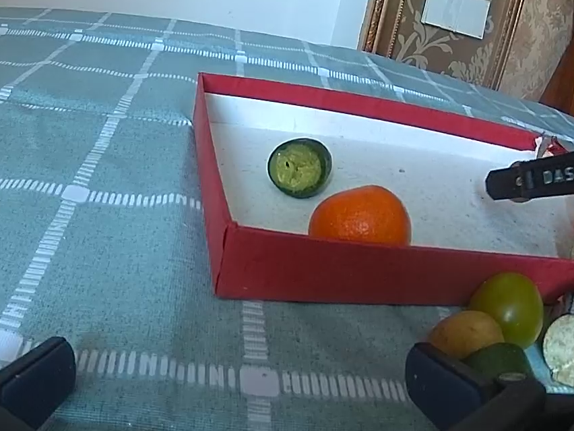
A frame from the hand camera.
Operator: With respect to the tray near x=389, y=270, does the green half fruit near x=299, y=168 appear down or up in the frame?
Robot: Up.
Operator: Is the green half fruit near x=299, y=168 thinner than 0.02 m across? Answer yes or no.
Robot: No.
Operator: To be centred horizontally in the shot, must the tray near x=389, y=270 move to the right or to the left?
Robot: Left.
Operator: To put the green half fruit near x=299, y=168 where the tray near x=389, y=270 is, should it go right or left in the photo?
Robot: Right.
